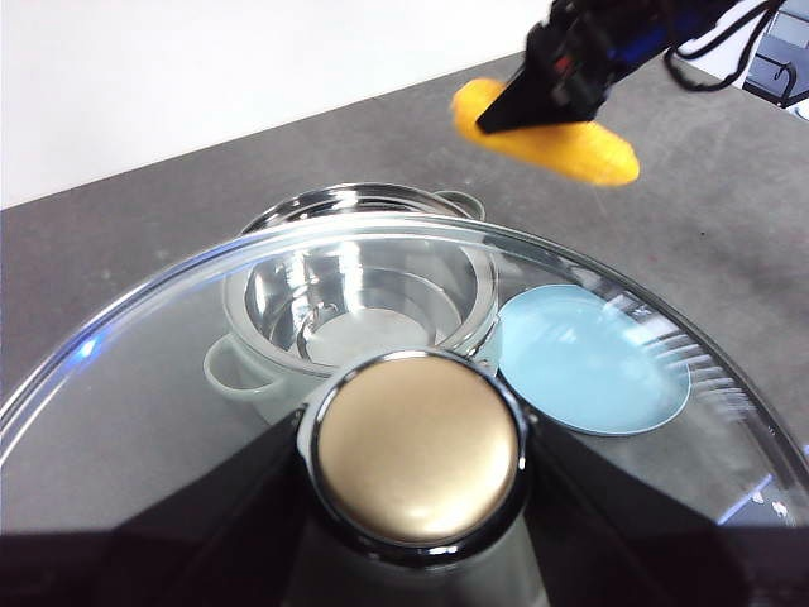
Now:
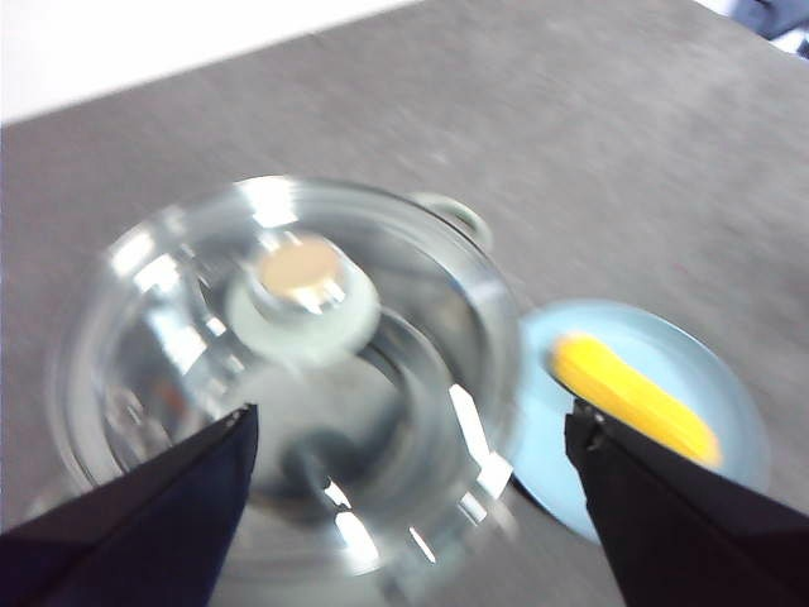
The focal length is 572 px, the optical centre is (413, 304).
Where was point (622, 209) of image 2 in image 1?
[609, 216]
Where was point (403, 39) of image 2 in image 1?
[446, 100]
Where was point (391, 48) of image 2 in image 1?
[436, 107]
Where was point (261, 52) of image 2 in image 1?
[338, 112]
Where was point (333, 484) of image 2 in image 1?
hidden
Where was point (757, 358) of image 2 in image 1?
[706, 318]
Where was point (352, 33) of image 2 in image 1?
[407, 97]
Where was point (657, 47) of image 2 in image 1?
[652, 100]
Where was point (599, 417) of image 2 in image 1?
on the gripper
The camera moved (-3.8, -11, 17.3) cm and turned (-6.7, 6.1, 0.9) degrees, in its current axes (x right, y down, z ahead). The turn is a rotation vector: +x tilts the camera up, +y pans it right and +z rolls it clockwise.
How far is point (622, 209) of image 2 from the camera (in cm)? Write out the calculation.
Same point in image 1: (609, 216)
Lens distortion: small
With the camera's turn undone = (609, 216) rotated by (6.7, -6.1, -0.9) degrees = (545, 147)
Parallax in x = 545 - 622 = -77 px
Pixels from centre = 545 - 413 = 132 px
Depth = (focal length * move right - pixels from centre * move ahead) / parallax = (572 * (-3.8) - 132 * 17.3) / (-77) = (-2173.6 - 2283.6) / (-77) = -4457.2 / (-77) = 57.9 cm
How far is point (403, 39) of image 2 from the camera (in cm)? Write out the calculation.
Same point in image 1: (446, 100)
Lens distortion: small
With the camera's turn undone = (446, 100) rotated by (6.7, -6.1, -0.9) degrees = (381, 21)
Parallax in x = 381 - 403 = -22 px
Pixels from centre = 381 - 413 = -32 px
Depth = (focal length * move right - pixels from centre * move ahead) / parallax = (572 * (-3.8) - (-32) * 17.3) / (-22) = (-2173.6 - (-553.6)) / (-22) = -1620 / (-22) = 73.6 cm
